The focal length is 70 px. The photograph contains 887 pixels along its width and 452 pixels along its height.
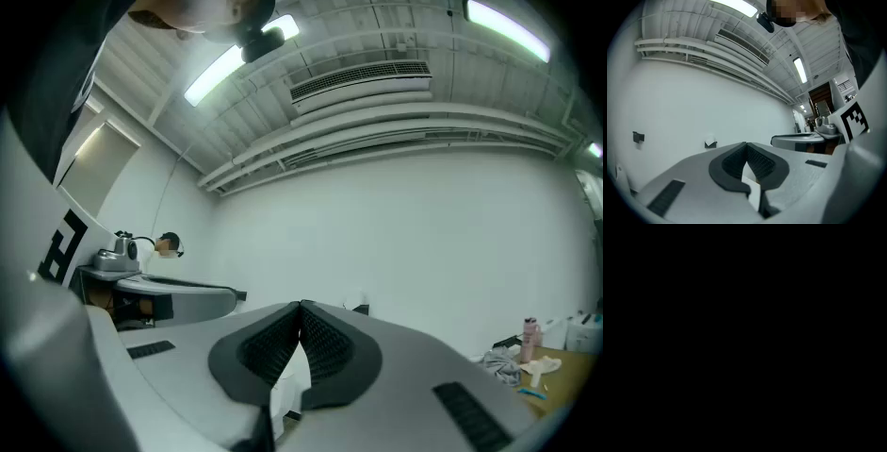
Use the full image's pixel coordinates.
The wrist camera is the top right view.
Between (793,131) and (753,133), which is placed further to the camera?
(793,131)

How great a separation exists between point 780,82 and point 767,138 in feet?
6.834

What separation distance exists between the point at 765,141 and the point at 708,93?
5.306 ft

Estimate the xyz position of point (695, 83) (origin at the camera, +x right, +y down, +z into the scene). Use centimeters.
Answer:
(-90.5, -50.1, 95.1)

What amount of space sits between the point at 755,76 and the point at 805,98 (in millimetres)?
3351

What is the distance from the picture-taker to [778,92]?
2.253 meters

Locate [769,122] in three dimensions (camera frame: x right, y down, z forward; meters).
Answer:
(0.668, 0.284, 1.809)

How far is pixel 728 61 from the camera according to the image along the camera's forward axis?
1.142 metres

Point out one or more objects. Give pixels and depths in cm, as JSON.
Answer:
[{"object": "roll", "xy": [710, 140], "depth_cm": 83.1}]

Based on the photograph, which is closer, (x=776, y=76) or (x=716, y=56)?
(x=716, y=56)

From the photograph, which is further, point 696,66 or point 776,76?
point 776,76

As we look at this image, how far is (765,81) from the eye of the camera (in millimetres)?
1827

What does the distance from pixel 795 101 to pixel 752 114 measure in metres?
3.042

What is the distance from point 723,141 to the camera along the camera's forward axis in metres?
0.966

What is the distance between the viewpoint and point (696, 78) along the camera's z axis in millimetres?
985

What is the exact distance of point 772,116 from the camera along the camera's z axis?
1.956 metres

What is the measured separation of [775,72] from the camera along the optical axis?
185.5 centimetres

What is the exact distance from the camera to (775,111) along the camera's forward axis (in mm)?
2165
